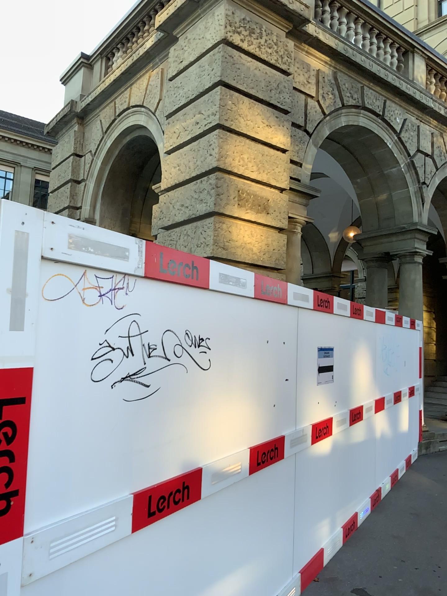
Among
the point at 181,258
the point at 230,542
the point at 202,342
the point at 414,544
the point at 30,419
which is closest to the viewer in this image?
the point at 30,419

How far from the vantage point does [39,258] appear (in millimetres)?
1567

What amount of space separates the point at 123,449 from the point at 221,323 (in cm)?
89

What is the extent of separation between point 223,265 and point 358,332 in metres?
2.42

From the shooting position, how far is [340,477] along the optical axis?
14.2 ft

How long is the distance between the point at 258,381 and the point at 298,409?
0.67m

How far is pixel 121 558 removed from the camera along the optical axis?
1.87 metres

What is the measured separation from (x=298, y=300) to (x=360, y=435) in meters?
2.10

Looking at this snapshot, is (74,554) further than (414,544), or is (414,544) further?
(414,544)

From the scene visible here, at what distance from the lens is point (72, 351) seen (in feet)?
5.56

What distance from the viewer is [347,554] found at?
159 inches

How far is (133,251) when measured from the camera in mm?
1926

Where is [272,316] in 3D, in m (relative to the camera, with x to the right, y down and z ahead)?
(0.31, 0.16, 3.11)

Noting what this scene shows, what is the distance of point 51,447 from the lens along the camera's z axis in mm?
1605

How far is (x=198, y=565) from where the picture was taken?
236cm

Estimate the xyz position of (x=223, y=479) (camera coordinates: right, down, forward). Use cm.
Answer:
(0, 98, 258)

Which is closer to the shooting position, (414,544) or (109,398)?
(109,398)

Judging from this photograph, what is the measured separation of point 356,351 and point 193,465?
264cm

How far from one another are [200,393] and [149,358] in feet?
1.52

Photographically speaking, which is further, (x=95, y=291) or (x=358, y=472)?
(x=358, y=472)

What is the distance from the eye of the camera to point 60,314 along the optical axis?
1652 mm

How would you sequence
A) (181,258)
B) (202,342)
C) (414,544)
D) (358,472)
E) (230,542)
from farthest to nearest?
(358,472)
(414,544)
(230,542)
(202,342)
(181,258)

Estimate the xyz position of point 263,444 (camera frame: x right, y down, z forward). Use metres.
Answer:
(0.24, 0.92, 2.97)
